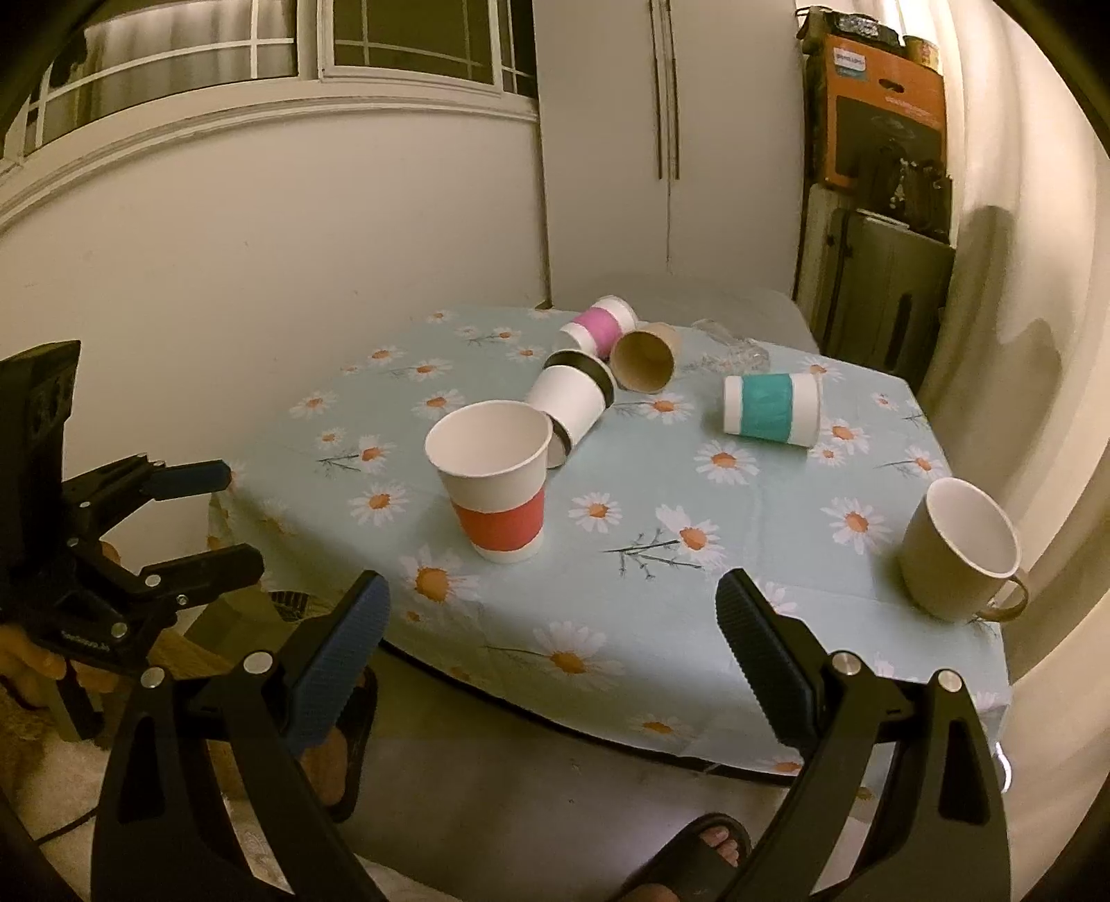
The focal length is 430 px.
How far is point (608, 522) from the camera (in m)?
0.308
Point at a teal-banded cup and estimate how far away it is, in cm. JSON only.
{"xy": [772, 405], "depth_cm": 33.3}
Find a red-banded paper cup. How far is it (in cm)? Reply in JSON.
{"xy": [487, 449], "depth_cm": 26.2}
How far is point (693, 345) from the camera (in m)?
0.417
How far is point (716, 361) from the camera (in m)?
0.402
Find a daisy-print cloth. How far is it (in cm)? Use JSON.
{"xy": [599, 634], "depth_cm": 23.8}
